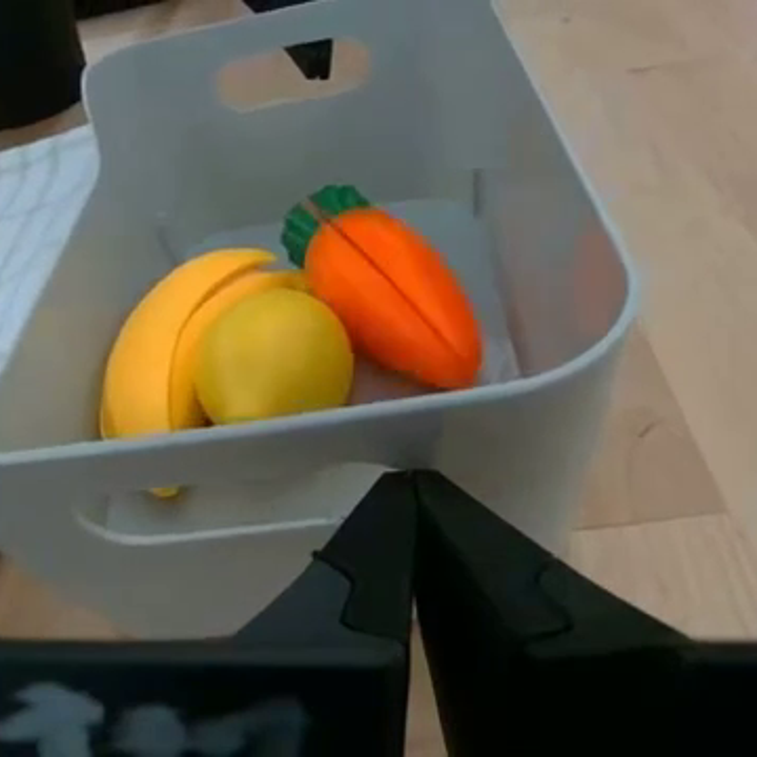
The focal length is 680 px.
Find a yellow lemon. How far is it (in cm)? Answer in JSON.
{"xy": [276, 350], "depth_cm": 17.7}
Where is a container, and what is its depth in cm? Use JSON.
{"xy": [438, 135], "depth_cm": 25.2}
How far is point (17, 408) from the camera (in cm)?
16.0
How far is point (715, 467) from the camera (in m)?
0.169
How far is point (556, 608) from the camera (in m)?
0.062
